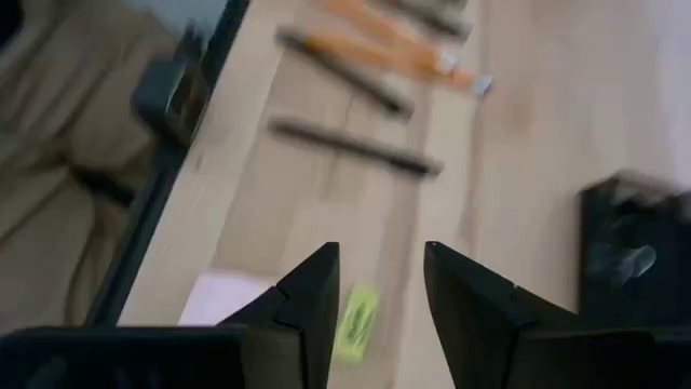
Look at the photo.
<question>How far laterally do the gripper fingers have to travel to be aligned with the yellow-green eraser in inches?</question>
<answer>0.2 in to the left.</answer>
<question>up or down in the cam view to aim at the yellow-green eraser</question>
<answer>Down.</answer>
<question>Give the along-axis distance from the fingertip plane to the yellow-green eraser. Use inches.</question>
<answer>3.7 in.</answer>
